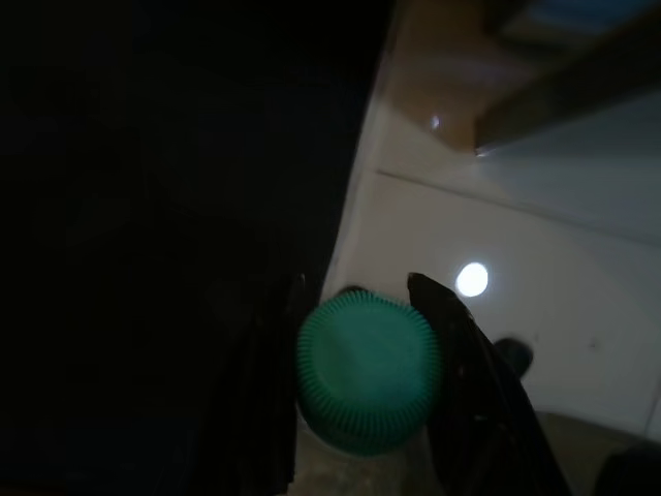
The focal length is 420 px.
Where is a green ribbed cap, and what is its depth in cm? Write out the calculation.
Position in the image: (368, 353)
Endpoints: (369, 292), (369, 455)
Size in the image = 455 - 292 = 163 px
Physical size ≈ 3.2 cm
Depth = focal length · physical size / size in the image = 420 · 3.2 / 163 = 8.2 cm
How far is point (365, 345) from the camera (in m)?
0.082
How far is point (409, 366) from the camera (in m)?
0.080
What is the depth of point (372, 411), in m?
0.076
